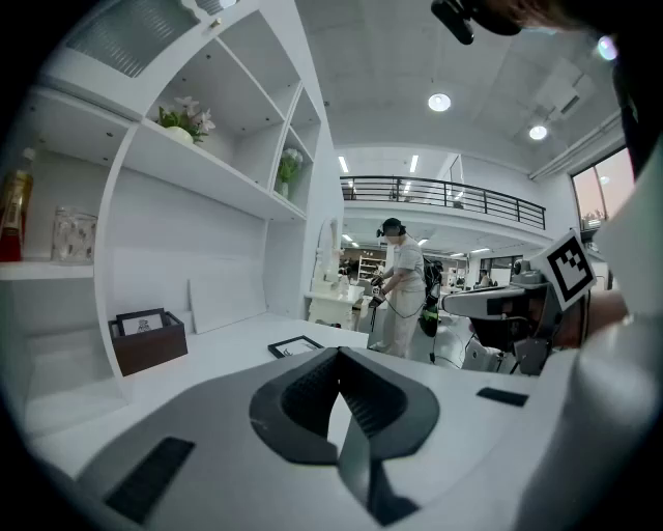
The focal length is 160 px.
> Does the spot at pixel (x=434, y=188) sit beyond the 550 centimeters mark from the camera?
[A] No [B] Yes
A
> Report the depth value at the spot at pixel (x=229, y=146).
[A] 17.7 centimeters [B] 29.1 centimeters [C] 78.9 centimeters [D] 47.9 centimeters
D
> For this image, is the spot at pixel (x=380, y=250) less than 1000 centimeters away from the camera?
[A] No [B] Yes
B
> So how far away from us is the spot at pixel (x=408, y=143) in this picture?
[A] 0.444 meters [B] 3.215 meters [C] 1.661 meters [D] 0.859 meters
B
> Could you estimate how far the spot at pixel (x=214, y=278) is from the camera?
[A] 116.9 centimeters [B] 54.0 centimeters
B
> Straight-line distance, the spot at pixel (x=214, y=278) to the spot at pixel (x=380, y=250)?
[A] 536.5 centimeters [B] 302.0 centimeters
A
